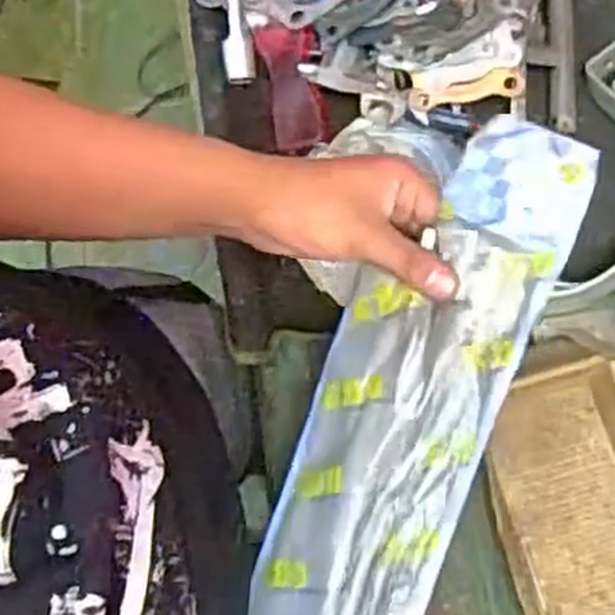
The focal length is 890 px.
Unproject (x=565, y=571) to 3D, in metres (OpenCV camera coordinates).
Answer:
(0.178, 0.177, 0.628)

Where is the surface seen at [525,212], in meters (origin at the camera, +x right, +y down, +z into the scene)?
(0.123, -0.054, 0.492)

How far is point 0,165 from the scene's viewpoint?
0.465m

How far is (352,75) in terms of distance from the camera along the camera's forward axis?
714 mm

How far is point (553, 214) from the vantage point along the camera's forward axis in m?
0.489

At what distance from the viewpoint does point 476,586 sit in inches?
24.50

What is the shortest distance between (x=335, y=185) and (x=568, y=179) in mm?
131

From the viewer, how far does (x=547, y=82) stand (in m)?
0.720

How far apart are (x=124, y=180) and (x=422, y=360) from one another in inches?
7.41

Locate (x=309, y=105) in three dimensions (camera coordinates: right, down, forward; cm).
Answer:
(0.2, -17.0, 73.2)

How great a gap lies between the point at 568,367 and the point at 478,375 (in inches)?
5.53

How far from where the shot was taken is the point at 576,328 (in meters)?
0.668

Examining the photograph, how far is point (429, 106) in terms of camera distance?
714 millimetres

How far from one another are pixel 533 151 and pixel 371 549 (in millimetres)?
236

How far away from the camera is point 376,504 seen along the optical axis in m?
0.504

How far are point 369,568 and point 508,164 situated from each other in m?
0.234

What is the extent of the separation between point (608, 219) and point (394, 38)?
9.00 inches

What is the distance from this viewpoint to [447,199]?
0.505 meters
